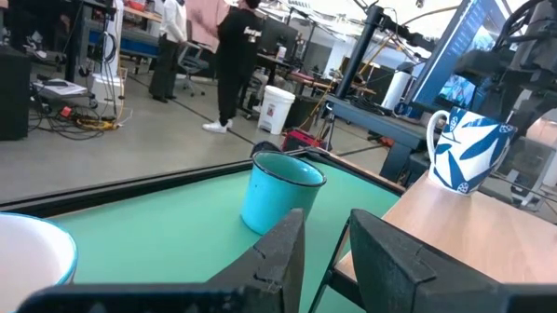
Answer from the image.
Prompt: Looking from the camera, on which side of the red-and-white patterned mug at (38,246) would you fail to find the white handle at (431,156), right or left? Return JSON.
Response: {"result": "left"}

Prompt: Turned a quarter turn clockwise, would the red-and-white patterned mug at (38,246) sit above the white handle at (431,156) in the picture? Return JSON.
Response: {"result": "yes"}

